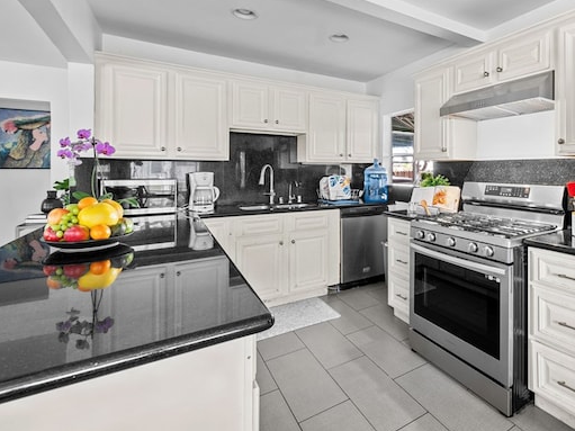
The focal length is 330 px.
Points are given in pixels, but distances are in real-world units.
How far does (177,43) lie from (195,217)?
186cm

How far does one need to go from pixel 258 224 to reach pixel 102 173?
1.45m

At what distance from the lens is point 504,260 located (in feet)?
5.63

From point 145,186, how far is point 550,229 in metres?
3.20

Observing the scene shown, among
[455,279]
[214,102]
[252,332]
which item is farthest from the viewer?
[214,102]

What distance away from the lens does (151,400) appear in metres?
0.66

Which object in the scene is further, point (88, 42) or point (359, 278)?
point (359, 278)

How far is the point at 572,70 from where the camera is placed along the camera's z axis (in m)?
1.90

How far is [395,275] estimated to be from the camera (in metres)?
2.88

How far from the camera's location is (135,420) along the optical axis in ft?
2.14

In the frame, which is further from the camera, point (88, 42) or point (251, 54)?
point (251, 54)

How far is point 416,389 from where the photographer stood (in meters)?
1.93

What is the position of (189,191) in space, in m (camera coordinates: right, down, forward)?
(-0.95, -0.23, 3.31)

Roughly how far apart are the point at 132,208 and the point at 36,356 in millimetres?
2618

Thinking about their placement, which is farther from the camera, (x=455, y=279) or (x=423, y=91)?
(x=423, y=91)

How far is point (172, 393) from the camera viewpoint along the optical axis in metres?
0.68

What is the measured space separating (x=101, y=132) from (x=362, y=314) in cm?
276

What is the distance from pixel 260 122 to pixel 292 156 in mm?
674

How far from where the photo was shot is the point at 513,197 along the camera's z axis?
2403 mm

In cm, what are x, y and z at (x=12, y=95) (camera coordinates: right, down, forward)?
(-286, -126, 365)

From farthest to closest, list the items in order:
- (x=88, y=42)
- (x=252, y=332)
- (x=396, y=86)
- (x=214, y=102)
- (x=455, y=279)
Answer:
(x=396, y=86), (x=214, y=102), (x=88, y=42), (x=455, y=279), (x=252, y=332)

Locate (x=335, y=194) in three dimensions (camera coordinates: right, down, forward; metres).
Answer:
(0.59, -0.25, 3.91)

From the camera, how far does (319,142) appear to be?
3.77 m
